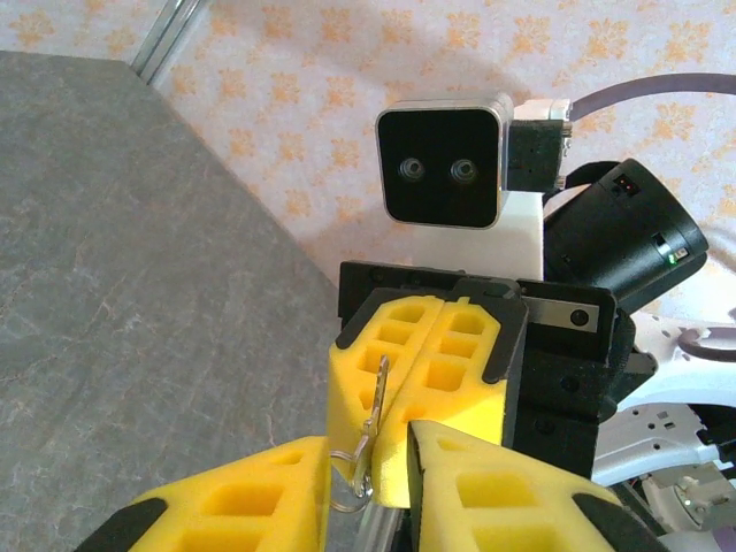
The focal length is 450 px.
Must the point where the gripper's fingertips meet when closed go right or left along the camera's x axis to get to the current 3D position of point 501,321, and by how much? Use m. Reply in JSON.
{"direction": "right", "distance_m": 0.040}

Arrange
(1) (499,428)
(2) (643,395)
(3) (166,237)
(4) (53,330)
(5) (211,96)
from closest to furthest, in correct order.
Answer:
1. (1) (499,428)
2. (2) (643,395)
3. (4) (53,330)
4. (3) (166,237)
5. (5) (211,96)

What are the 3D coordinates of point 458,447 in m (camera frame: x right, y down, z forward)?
(0.017, 0.030, 0.080)

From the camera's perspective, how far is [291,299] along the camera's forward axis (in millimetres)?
668

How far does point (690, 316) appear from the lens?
68.3cm

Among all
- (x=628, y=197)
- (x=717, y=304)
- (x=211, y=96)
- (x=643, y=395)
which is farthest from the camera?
(x=211, y=96)

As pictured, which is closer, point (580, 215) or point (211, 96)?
point (580, 215)

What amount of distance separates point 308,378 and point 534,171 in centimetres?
48.9

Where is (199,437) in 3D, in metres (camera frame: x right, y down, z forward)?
(-0.156, 0.154, 0.431)

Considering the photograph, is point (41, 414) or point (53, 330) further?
point (53, 330)

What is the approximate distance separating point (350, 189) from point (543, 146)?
0.626m

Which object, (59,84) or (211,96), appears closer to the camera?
(59,84)

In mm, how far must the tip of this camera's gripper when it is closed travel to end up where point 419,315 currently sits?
57

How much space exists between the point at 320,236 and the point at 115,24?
44.0cm

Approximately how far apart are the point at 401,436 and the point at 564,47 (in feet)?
2.173

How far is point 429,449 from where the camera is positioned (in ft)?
0.258

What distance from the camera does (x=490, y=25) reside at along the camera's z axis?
61.7 centimetres

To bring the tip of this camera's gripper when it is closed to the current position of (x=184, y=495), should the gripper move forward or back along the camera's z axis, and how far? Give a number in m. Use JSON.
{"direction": "back", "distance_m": 0.027}

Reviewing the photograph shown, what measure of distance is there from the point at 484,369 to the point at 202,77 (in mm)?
798

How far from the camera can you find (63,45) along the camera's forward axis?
0.618 metres

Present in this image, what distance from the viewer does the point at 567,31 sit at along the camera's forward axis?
59.6 cm

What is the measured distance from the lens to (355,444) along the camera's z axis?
0.104m

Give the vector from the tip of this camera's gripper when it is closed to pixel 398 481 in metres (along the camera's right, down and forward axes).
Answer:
(0.007, 0.012, 0.009)

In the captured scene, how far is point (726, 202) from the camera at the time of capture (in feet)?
2.033

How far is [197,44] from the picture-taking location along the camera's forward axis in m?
0.742

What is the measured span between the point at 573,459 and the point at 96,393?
1.255 ft

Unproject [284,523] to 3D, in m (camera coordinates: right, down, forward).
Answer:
(-0.010, 0.032, 0.059)
